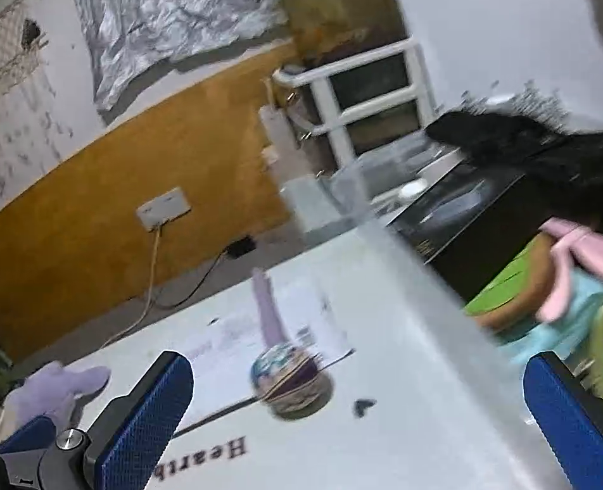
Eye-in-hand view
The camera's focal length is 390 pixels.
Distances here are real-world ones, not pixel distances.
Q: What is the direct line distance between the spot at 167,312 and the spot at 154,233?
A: The distance is about 0.271 metres.
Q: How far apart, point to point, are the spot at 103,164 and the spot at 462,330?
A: It's about 1.209 metres.
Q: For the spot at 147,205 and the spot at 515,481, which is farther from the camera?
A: I'd go with the spot at 147,205.
